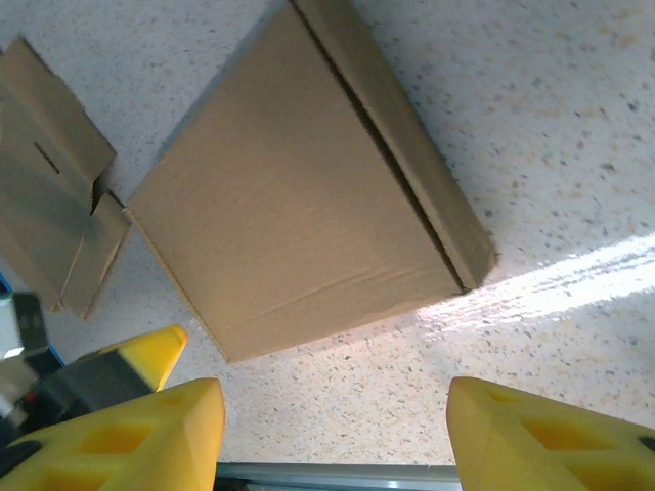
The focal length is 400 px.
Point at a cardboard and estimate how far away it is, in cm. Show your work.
Pixel: (305, 215)
Edges: (224, 80), (365, 323)
Apparent size = √((365 - 224)² + (323 - 80)²) = 281 px
True size ≈ 13.7 cm
Distance = focal length · true size / apparent size = 400 · 13.7 / 281 = 19.5 cm
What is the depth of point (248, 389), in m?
0.381
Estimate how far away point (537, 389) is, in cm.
21.3
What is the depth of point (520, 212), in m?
0.182
